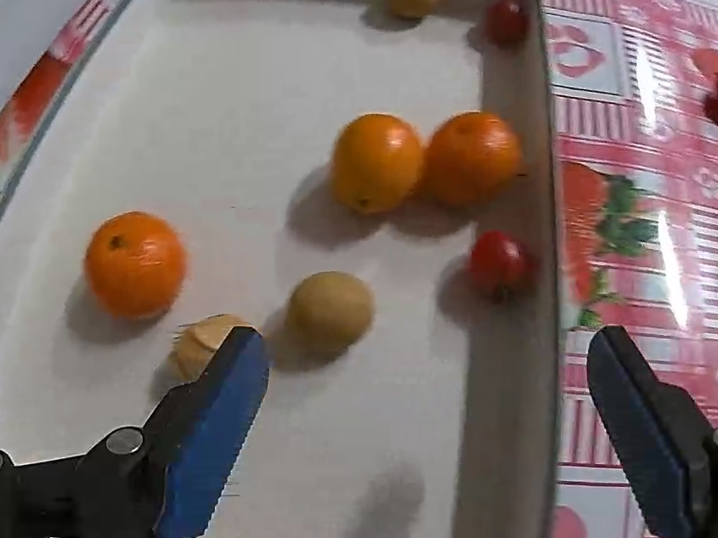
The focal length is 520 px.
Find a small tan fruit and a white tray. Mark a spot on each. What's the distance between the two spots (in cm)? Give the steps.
Small tan fruit: at (333, 303), depth ~ 15.7 cm
White tray: at (385, 503), depth ~ 14.4 cm
Gap across the image ~ 6.6 cm
Depth gap = 15.7 - 14.4 = 1.3 cm
Straight-line distance = sqrt(gap across the image**2 + depth gap**2) = sqrt(6.6**2 + 1.3**2) = 6.7 cm
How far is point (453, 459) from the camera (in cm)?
15.4
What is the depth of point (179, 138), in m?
0.214
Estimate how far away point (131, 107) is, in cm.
22.4
